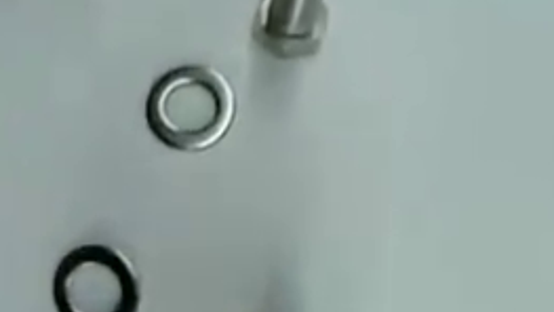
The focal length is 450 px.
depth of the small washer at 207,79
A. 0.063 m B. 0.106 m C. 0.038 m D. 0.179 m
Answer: D
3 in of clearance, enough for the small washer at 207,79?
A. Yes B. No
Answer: A
